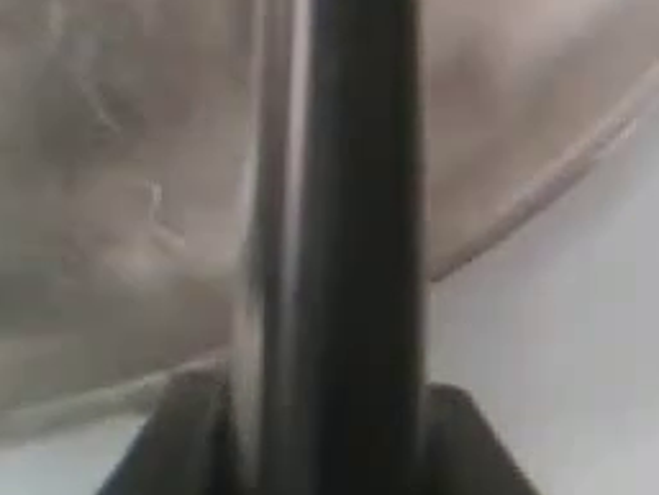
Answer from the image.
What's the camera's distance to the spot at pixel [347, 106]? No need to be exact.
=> 11 cm.
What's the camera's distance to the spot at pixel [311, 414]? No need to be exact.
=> 11 cm.
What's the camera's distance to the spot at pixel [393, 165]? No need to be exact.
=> 11 cm.
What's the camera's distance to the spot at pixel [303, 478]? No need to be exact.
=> 11 cm.
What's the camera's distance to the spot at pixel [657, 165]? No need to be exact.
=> 17 cm.
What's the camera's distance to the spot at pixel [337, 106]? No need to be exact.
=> 11 cm.
